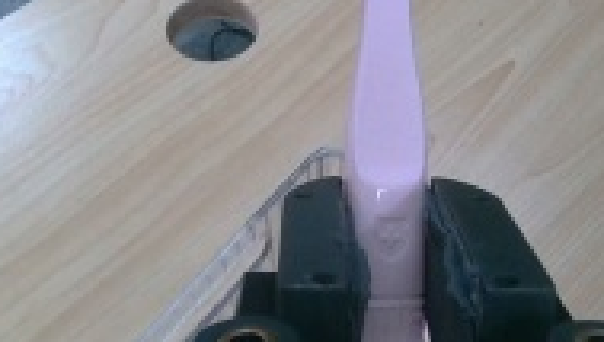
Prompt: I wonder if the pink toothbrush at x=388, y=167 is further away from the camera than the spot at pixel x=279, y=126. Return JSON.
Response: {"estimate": false}

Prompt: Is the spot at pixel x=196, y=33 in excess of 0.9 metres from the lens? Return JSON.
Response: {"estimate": false}

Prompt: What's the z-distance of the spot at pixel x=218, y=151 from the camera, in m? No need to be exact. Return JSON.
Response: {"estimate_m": 0.34}

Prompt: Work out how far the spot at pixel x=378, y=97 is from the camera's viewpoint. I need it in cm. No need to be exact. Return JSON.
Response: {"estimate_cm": 11}

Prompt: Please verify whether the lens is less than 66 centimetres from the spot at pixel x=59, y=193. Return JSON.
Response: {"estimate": true}

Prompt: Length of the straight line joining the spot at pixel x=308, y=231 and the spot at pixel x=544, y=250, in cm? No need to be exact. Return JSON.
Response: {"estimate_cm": 25}

